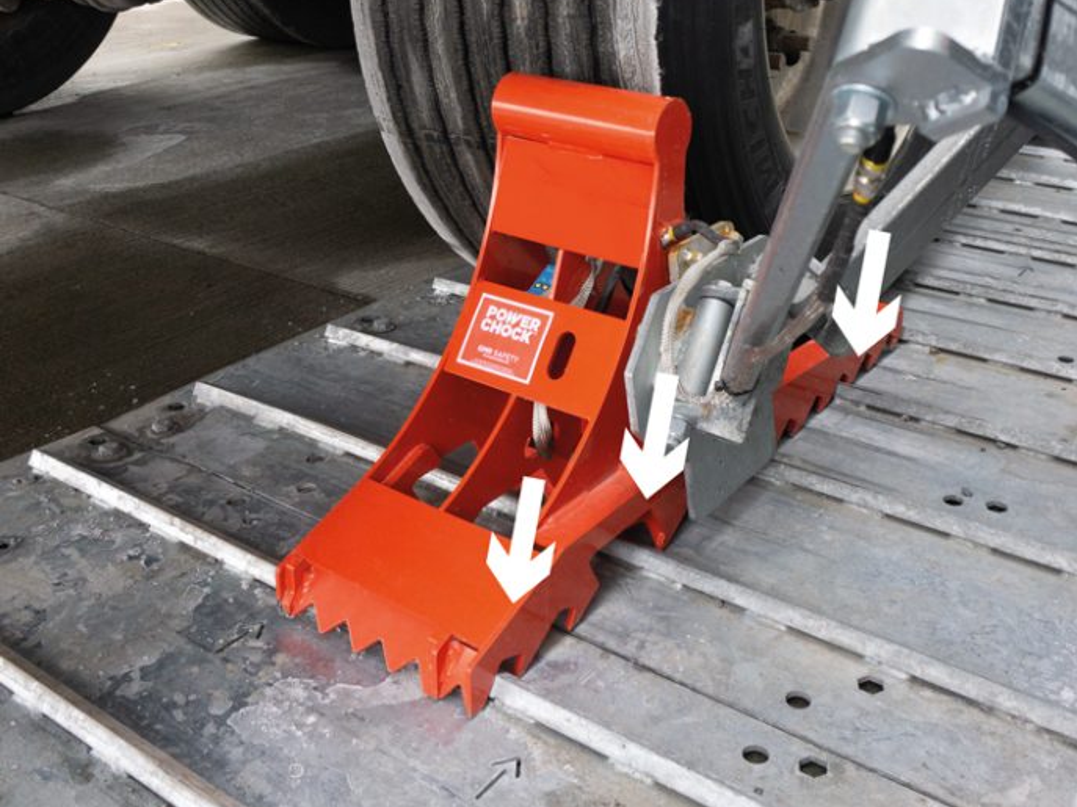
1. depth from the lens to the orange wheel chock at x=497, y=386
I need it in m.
~1.716 meters
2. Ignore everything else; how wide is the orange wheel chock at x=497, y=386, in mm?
~330 millimeters
